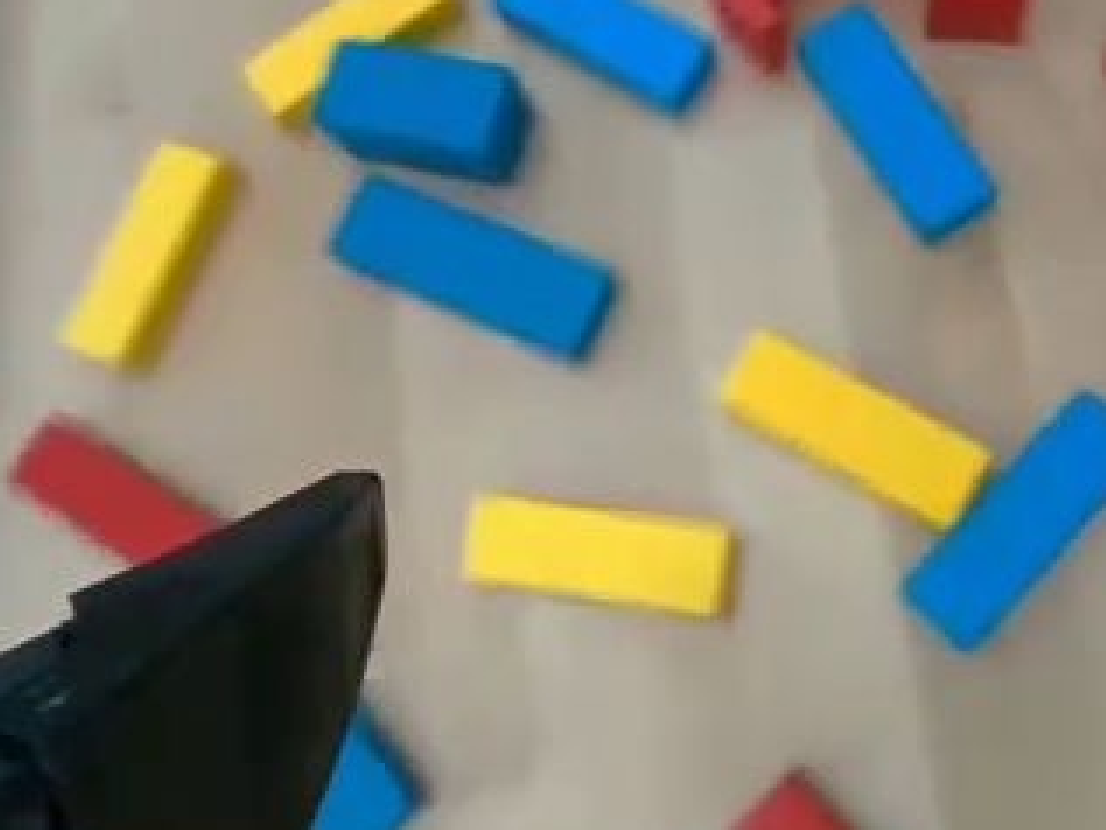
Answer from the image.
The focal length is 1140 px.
The small yellow block seen at (397,8), when compared with the blue bar seen at (925,166) in the photo, sits on the left.
Sliding the small yellow block seen at (397,8) over to the blue bar seen at (925,166) would move it in the image in this vertical direction: down.
